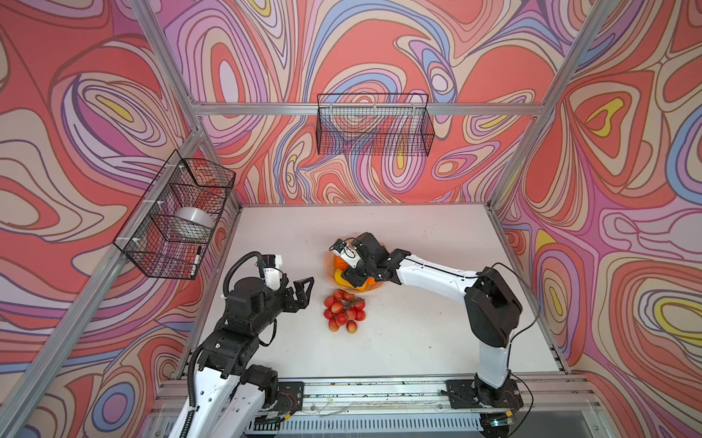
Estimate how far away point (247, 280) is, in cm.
54.0
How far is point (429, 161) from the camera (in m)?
1.127
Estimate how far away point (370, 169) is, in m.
1.146
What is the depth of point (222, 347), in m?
0.481
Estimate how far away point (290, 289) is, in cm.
61.0
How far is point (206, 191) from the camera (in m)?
1.023
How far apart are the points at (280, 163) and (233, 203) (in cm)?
30.8
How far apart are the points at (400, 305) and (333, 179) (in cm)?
60.1
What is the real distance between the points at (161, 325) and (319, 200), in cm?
75.2
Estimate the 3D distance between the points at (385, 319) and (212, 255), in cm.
72.0
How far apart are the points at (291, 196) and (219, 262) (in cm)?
41.5
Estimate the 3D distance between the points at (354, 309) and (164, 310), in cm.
57.1
